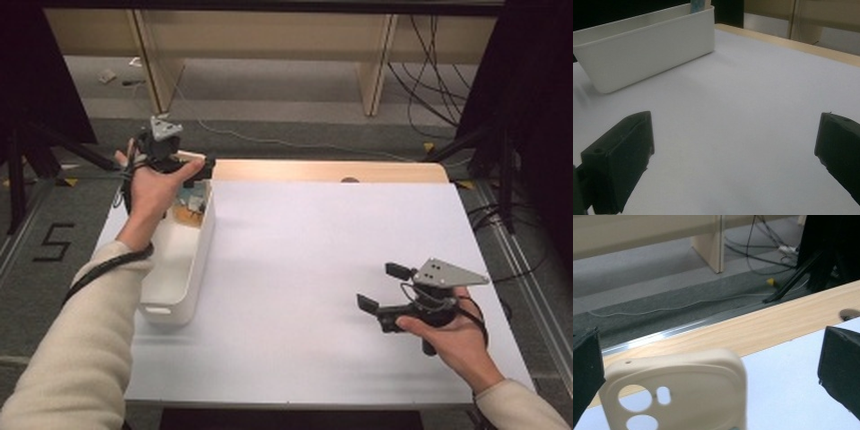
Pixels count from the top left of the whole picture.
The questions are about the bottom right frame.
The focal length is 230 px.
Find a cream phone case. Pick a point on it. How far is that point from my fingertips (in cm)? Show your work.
Where the fingertips would meet: pixel (711, 333), depth ≈ 11.4 cm
Cream phone case: pixel (674, 394), depth ≈ 12.6 cm
Ahead = object depth − fingertip depth = 12.6 − 11.4 = 1.2 cm
Right of the fingertips ≈ -1.9 cm
Down from the fingertips ≈ 3.4 cm
Total distance = √(ahead² + right² + down²) = √(1.2² + (-1.9)² + 3.4²) = 4.1 cm
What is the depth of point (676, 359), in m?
0.121
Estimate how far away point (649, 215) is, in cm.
134.9
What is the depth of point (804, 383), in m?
0.292
